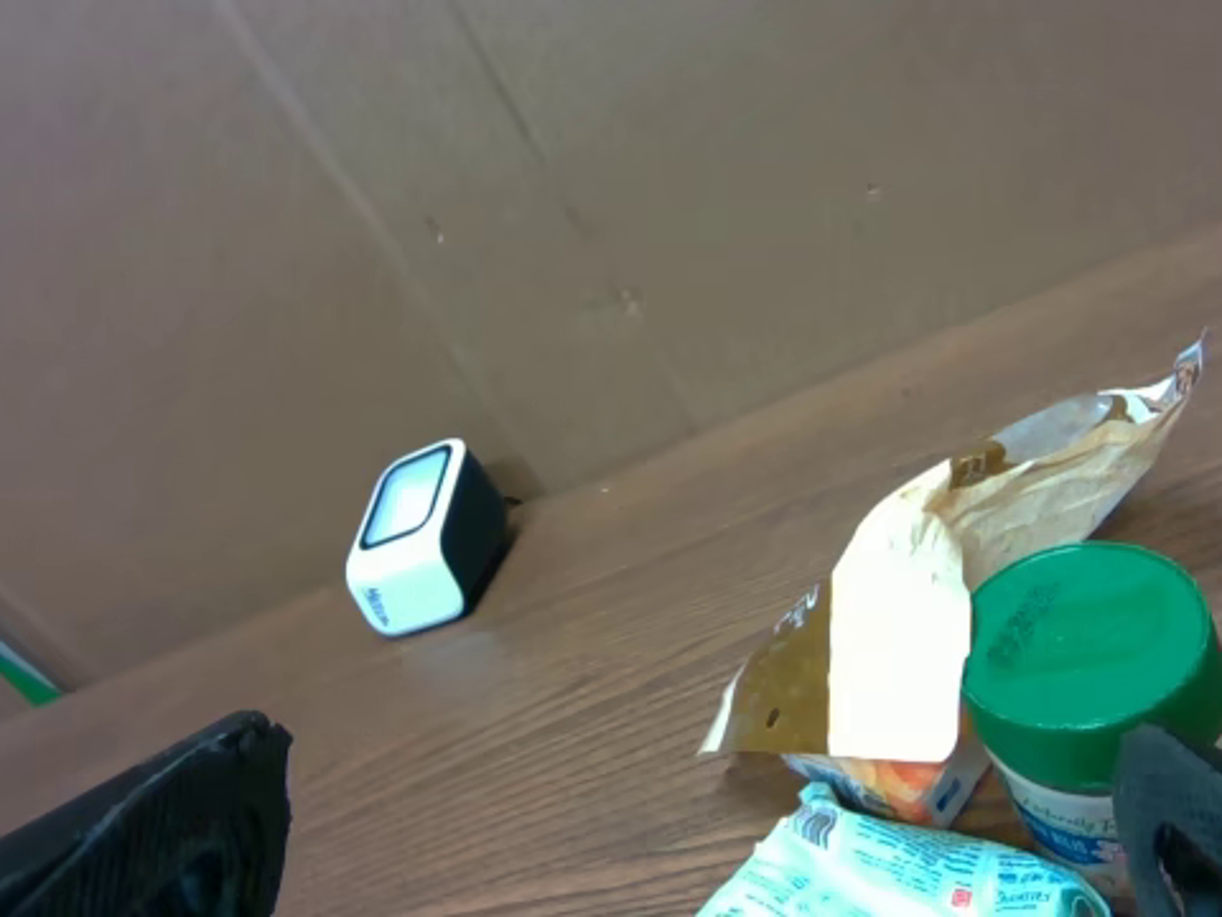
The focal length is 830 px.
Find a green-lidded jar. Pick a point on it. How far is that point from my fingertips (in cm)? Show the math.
Where the fingertips would meet: at (719, 758), depth ≈ 9.5 cm
Green-lidded jar: at (1098, 661), depth ≈ 20.0 cm
Forward = object depth − fingertip depth = 20.0 − 9.5 = 10.5 cm
Right of the fingertips ≈ 9.2 cm
Down from the fingertips ≈ 1.5 cm
Distance = √(forward² + right² + down²) = √(10.5² + 9.2² + 1.5²) = 14.0 cm
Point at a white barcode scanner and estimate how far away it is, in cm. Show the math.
Pixel: (426, 548)
Opposite edges: (390, 636), (465, 449)
Size in pixels = √((465 − 390)² + (636 − 449)²) = 201 px
Actual size ≈ 14.5 cm
Distance from the camera = focal length × actual size / size in pixels = 830 × 14.5 / 201 = 59.9 cm
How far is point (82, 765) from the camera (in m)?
0.68
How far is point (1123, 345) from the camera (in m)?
0.47
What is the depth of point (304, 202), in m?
0.61
